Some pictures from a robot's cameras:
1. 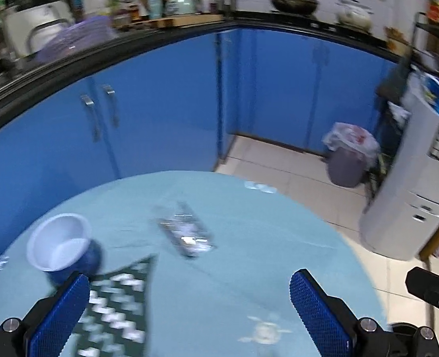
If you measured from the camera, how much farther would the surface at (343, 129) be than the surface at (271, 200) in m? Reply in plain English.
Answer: Just about 0.865 meters.
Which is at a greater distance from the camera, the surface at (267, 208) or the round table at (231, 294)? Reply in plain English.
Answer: The surface at (267, 208) lies farther out.
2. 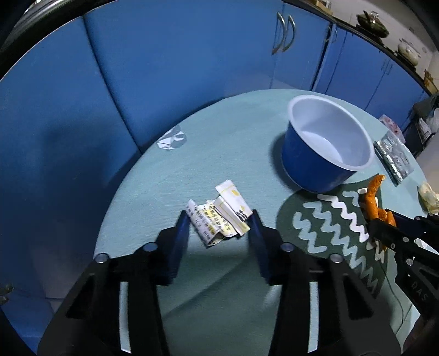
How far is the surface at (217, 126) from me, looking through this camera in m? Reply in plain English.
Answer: The depth is 0.178 meters.
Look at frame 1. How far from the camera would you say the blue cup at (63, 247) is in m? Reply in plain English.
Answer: Its depth is about 0.267 meters.
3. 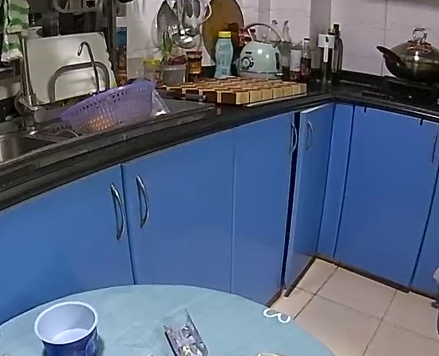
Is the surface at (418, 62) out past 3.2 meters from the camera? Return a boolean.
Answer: false
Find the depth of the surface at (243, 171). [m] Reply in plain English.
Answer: It's 1.099 meters away.
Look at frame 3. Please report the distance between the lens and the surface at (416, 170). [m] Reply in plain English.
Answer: About 1.419 meters from the camera.
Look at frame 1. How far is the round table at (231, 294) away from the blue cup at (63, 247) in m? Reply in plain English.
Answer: approx 0.223 meters
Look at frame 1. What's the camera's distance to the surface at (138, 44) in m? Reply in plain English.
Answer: About 0.518 meters.
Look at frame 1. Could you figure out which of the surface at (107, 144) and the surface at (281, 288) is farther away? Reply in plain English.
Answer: The surface at (107, 144), I'd say.
